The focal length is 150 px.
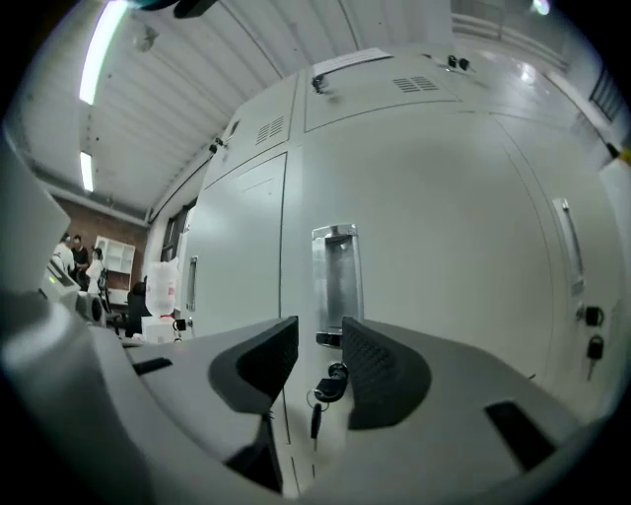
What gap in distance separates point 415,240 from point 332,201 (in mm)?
91

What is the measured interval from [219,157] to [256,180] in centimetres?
25.6

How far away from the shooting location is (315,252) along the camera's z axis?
5.96 inches

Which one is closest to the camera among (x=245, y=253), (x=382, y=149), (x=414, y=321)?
(x=414, y=321)

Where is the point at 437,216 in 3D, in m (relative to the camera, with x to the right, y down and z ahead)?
(0.107, -0.028, 0.112)

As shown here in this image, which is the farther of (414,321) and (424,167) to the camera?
(424,167)

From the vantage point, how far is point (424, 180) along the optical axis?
123 millimetres

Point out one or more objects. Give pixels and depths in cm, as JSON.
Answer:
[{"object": "pale grey steel locker door", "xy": [445, 217], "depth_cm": 10.9}]

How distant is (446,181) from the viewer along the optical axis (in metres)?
0.113

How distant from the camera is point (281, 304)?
0.153 meters

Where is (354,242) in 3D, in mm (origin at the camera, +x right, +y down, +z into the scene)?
(34, -5, 138)

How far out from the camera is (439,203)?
0.113m

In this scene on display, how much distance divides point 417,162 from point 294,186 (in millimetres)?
148

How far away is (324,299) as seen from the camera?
0.137 meters

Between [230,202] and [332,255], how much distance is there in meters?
0.217

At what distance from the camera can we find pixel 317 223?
0.159 metres

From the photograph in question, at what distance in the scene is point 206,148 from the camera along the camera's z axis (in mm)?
1490

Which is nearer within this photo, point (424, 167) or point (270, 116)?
point (424, 167)
